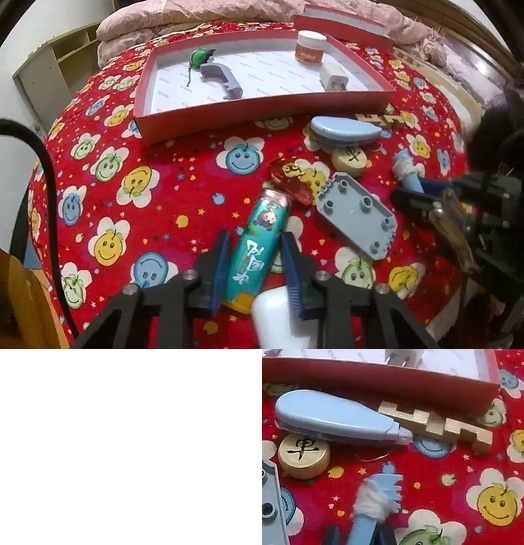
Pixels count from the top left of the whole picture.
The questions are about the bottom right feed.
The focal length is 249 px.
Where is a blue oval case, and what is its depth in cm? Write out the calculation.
Location: (336, 418)
Endpoints: (274, 405), (410, 436)
Apparent size = √((410 - 274)² + (436 - 405)²) = 139 px
True size ≈ 8.4 cm
Depth = focal length · true size / apparent size = 249 · 8.4 / 139 = 15.0 cm
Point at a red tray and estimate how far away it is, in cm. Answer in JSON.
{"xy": [336, 367], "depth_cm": 15.5}
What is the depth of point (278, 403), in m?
0.142
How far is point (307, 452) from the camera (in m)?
0.140
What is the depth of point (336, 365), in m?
0.153
